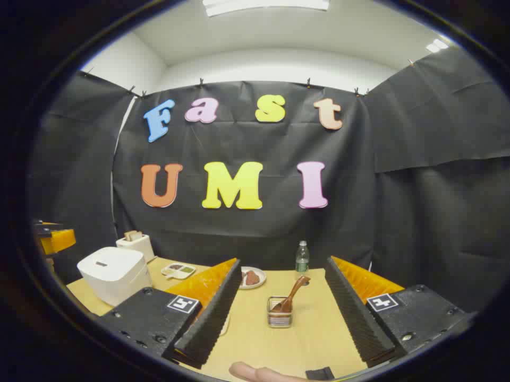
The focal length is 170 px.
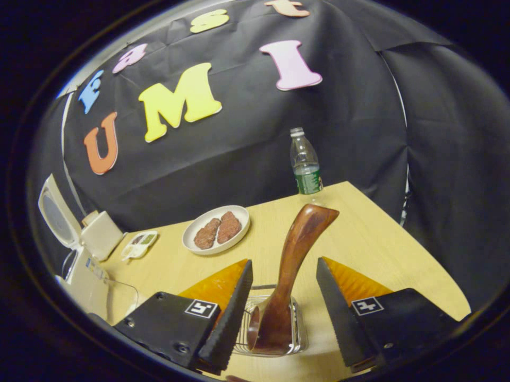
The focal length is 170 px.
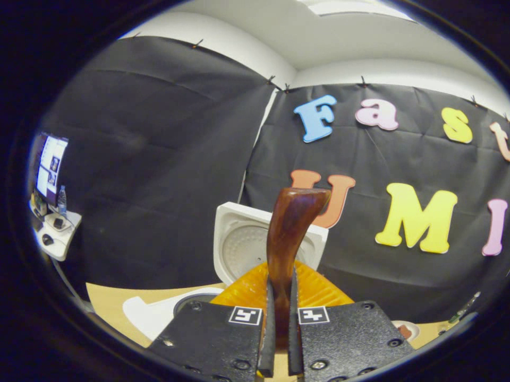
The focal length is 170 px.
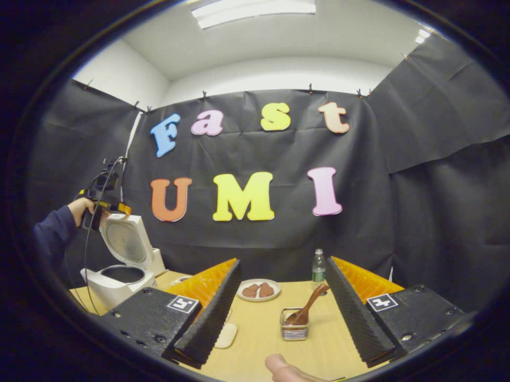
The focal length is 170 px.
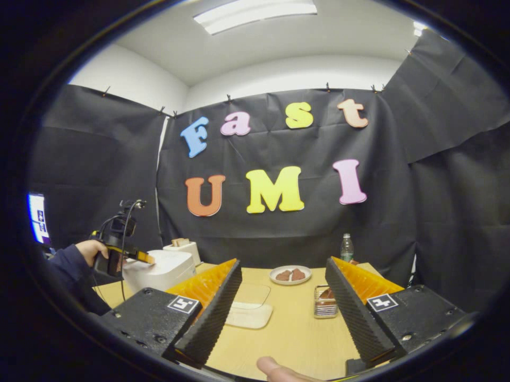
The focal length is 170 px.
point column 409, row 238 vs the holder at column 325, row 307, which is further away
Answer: point column 409, row 238
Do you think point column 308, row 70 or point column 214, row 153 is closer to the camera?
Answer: point column 214, row 153
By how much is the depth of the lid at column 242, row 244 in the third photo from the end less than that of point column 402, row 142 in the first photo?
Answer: 0.314 m
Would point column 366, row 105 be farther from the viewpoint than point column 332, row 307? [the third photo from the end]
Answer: yes
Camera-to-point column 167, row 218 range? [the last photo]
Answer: 1.076 m
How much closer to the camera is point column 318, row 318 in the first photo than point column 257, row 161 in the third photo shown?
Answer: 0.653 m
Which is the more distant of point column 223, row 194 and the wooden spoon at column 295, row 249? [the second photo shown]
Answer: point column 223, row 194
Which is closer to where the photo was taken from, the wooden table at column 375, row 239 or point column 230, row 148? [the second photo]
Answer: the wooden table at column 375, row 239
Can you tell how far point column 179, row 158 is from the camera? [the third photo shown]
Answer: 0.929 m
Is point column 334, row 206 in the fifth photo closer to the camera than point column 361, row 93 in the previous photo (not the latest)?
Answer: yes
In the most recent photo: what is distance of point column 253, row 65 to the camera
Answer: 1.779 m
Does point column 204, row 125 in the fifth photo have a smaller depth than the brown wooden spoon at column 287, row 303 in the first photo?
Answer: no
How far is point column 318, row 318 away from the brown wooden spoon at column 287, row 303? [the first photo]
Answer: 0.151 m
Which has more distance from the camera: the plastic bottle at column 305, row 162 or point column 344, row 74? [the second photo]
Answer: point column 344, row 74
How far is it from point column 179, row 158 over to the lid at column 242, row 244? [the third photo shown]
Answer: 0.791 m
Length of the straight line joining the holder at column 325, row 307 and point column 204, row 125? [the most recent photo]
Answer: 1.453 m
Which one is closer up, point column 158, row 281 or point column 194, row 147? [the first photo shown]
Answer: point column 158, row 281
